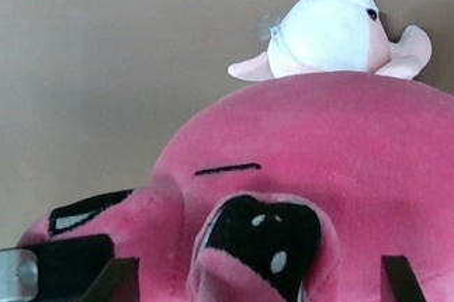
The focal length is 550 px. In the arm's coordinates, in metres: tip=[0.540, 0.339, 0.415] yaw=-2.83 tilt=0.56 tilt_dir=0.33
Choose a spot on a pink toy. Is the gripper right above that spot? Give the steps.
Pink toy: pixel (260, 229)
Where the gripper would land: (258, 275)
Offset right in the image ≈ 0.000 m
Offset up in the image ≈ 0.015 m
Image right, in the arm's axes = (cos(yaw), sin(yaw)) = (cos(-2.83), sin(-2.83)) = (-0.952, -0.307)
Image up, in the arm's axes = (-sin(yaw), cos(yaw)) = (0.307, -0.952)
Move = offset right · image right + offset up · image up = 0.000 · (-0.952, -0.307) + 0.015 · (0.307, -0.952) = (0.005, -0.014) m
New position = tip + move = (0.540, 0.339) + (0.005, -0.014) = (0.545, 0.325) m
Distance to move = √(0.005² + (-0.014)²) = 0.015 m
Lined up (within 0.02 m)? 0.015 < 0.02, so yes
